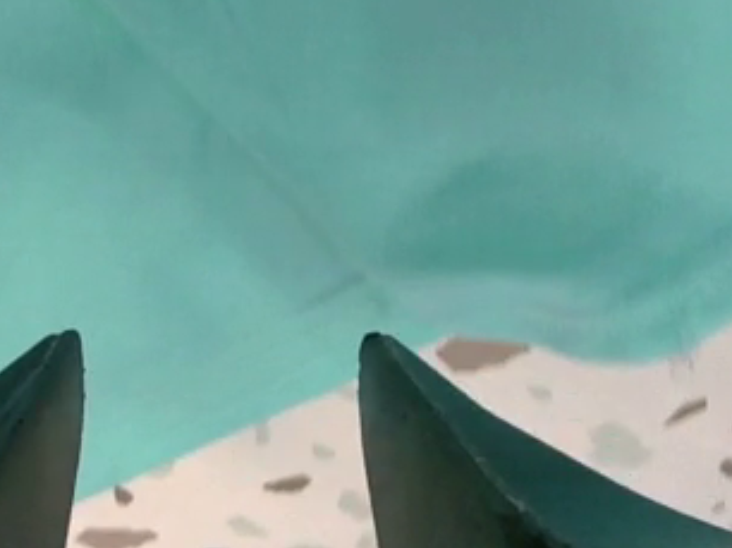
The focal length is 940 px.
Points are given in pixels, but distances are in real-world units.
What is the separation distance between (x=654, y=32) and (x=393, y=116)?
0.047m

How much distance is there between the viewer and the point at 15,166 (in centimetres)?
17.5

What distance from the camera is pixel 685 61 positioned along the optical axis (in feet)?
0.564

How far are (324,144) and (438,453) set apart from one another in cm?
9.8

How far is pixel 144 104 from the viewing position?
6.71 inches

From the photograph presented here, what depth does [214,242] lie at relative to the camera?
197mm

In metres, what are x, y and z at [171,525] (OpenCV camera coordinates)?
(-0.056, 0.072, 0.268)

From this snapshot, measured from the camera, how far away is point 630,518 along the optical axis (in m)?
0.081

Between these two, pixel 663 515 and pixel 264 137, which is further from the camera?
pixel 264 137

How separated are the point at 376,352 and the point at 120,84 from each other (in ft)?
0.234

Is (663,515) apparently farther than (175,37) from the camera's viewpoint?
No

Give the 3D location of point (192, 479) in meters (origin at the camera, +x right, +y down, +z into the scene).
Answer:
(-0.047, 0.056, 0.254)

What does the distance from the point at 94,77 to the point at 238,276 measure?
0.058m

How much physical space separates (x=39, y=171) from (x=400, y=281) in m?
0.081

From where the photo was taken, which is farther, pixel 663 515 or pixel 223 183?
pixel 223 183

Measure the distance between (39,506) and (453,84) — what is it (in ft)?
0.352

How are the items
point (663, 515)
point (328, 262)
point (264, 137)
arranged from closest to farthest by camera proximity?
point (663, 515) < point (264, 137) < point (328, 262)

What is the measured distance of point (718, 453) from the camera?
0.284 metres

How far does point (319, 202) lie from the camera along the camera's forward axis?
194 mm

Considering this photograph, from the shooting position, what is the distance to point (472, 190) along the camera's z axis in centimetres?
19.2

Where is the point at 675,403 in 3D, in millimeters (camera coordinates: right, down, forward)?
(81, 34, 264)

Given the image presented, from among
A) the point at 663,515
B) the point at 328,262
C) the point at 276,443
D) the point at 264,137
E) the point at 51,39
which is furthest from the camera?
the point at 276,443

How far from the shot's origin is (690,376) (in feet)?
0.840
